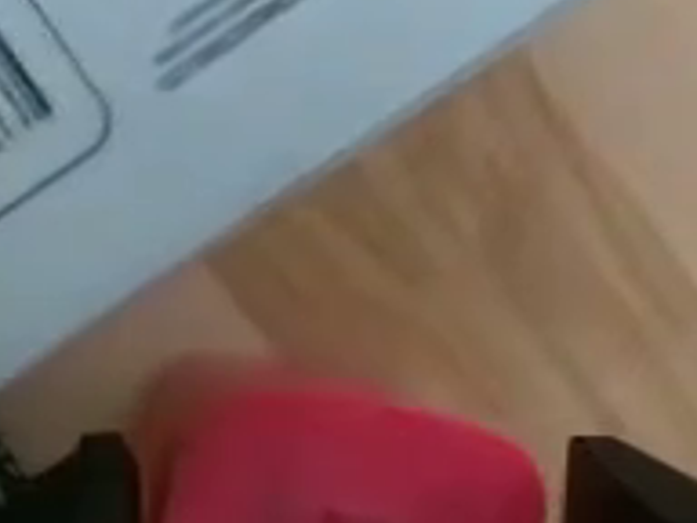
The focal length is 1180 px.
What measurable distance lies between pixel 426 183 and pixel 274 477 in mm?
53

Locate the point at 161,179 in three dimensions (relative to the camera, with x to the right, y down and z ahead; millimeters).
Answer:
(-11, -5, 65)

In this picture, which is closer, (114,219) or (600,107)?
(114,219)

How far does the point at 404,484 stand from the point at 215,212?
0.043 meters

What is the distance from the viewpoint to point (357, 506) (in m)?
0.100

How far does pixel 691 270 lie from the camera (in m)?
0.150

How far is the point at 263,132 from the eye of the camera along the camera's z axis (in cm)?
6.6

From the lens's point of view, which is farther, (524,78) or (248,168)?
(524,78)

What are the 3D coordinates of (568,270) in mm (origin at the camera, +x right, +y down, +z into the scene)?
(26, 1, 145)

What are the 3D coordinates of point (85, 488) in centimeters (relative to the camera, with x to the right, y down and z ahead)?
(-2.1, 1.8, 9.1)

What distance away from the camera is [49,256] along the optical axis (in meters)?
0.065

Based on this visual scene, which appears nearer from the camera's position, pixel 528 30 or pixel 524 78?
pixel 528 30

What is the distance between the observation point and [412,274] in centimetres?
14.0

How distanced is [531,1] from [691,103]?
88 millimetres

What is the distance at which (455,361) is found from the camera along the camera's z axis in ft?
0.465

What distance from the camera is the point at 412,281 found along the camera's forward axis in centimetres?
14.0

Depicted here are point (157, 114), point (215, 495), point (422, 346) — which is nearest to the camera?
point (157, 114)

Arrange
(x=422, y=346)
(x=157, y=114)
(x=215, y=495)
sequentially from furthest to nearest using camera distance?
1. (x=422, y=346)
2. (x=215, y=495)
3. (x=157, y=114)

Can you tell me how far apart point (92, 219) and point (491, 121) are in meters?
0.085

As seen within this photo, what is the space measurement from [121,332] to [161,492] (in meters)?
0.018

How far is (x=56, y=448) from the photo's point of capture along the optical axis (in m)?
0.130

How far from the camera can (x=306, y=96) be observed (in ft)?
0.217

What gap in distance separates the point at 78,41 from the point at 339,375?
0.260 feet
